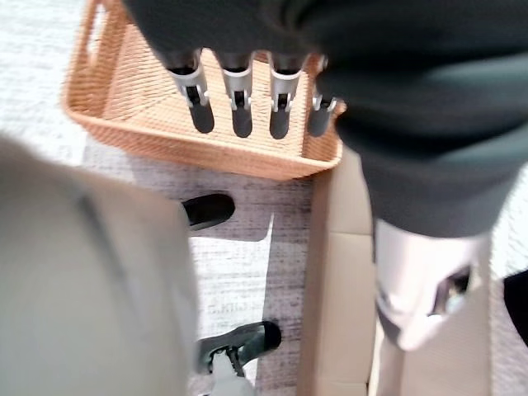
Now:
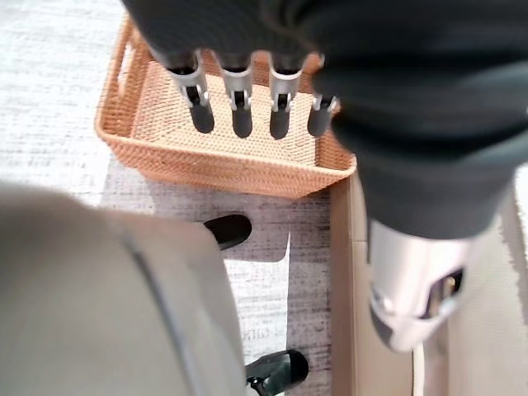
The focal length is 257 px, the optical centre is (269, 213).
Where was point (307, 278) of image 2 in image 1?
[286, 257]
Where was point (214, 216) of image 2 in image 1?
[197, 194]
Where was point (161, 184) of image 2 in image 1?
[142, 159]
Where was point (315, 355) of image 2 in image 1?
[289, 326]
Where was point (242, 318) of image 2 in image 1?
[221, 293]
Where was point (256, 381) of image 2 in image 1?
[231, 349]
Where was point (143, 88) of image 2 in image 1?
[120, 56]
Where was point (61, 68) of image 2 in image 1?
[33, 24]
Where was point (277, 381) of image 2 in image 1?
[251, 349]
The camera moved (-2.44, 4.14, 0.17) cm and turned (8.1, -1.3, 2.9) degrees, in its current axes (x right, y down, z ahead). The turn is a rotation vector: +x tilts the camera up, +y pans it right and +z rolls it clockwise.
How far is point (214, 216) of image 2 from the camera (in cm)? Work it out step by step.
In image 1: (197, 194)
Lens distortion: small
With the camera's turn undone = (197, 194) rotated by (-8.1, 1.3, -2.9) degrees = (203, 234)
Shift in y = 234 - 216 = 18 px
Pixels from centre = 234 - 213 = 21 px
Depth = (focal length × move down - pixels from centre × move ahead) / shift = (257 × 4.14 - 21 × 0.17) / 18 = (1063.98 - 3.57) / 18 = 1060.41 / 18 = 58.9 cm
